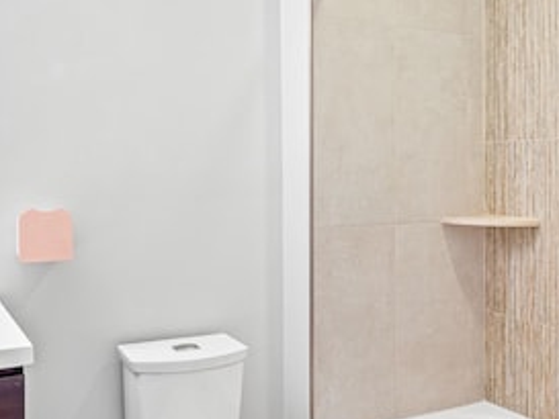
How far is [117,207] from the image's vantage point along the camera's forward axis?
2011 millimetres

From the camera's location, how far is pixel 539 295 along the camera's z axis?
252 centimetres

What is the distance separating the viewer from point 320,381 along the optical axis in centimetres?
228

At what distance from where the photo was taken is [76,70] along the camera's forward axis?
6.29 feet

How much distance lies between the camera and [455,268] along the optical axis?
2614 mm

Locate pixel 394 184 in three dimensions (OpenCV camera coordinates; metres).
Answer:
(0.39, -0.09, 2.42)

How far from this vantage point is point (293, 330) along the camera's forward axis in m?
2.33

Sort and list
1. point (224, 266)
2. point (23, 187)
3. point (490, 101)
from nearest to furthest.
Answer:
point (23, 187) < point (224, 266) < point (490, 101)

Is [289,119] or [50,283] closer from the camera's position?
[50,283]

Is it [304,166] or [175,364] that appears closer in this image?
[175,364]

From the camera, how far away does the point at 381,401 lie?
2437 millimetres

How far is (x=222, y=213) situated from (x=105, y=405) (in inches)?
28.2

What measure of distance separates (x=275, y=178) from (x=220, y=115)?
303 millimetres

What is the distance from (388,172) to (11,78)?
4.31ft

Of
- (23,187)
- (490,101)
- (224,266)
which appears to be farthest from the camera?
(490,101)

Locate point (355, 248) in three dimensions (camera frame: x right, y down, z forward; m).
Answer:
(0.24, 0.13, 2.33)

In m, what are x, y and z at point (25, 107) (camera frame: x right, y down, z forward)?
(-0.75, -0.30, 1.84)

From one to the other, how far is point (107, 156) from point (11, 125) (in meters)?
0.31

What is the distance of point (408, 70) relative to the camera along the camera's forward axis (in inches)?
96.0

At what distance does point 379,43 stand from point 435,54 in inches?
10.2

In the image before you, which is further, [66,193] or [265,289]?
[265,289]

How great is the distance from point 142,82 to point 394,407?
145 cm

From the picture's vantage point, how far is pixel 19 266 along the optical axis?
186 cm
